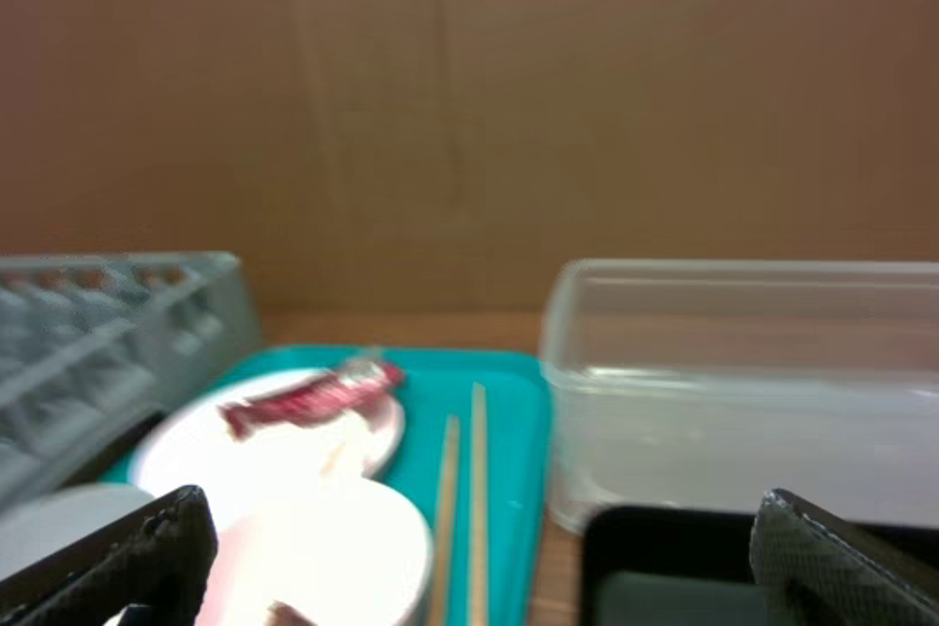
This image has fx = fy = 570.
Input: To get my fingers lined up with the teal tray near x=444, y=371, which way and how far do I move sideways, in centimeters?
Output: Left 3.6 centimeters.
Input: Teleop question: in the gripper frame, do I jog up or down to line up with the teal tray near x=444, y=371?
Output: Down.
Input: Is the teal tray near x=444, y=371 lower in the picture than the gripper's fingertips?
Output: No.
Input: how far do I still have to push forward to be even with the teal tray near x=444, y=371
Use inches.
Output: 14.9 inches.
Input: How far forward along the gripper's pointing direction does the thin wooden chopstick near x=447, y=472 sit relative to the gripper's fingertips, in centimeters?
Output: 23.8 centimeters.
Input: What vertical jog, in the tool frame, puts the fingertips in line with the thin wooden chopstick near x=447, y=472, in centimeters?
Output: Down 19.3 centimeters.
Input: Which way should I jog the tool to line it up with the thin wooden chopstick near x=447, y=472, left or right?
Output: Left.
